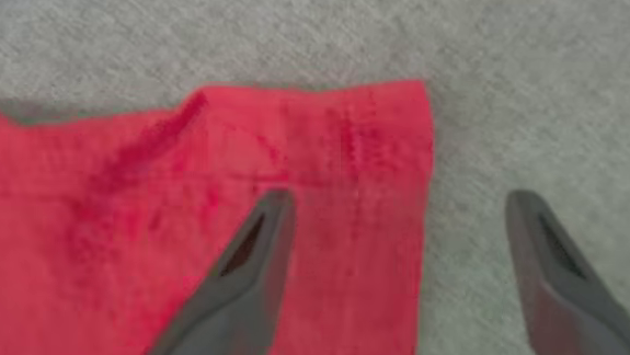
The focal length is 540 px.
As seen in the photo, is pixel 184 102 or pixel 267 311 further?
pixel 184 102

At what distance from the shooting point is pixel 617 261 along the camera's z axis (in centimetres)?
12.2

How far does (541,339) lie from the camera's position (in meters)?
0.082

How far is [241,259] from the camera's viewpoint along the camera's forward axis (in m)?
0.092

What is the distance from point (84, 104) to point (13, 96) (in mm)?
16

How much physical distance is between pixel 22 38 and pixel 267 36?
0.173 ft

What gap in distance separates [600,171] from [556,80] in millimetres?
24

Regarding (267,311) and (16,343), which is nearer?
(267,311)

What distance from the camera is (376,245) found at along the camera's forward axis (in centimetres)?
12.5

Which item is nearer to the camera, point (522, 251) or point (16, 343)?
point (522, 251)

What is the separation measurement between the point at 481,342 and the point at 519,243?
1.76 inches

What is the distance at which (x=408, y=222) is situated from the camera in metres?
0.123

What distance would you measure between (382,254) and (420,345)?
1.00 inches

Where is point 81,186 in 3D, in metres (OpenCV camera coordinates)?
(-0.052, 0.002, 0.128)

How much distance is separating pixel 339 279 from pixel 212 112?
0.048 metres

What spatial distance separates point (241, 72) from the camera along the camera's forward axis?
0.121 m

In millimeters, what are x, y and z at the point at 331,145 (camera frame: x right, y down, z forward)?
(4, -7, 120)

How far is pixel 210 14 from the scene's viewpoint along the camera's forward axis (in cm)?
12.0

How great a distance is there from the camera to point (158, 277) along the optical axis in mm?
130

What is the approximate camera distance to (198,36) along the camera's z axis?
0.120 metres

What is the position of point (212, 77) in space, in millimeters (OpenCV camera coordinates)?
(-22, -22, 122)
